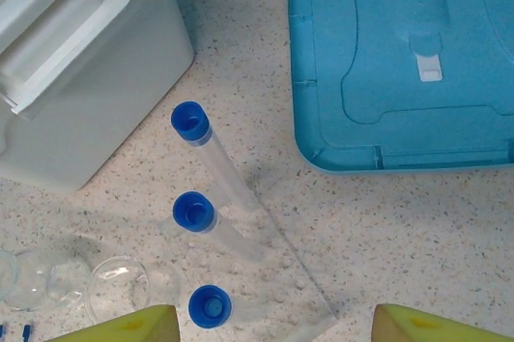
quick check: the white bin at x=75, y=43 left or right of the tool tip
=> Left
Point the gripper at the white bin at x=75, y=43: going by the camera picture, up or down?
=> Up
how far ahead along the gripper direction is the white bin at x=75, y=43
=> 16.4 centimeters
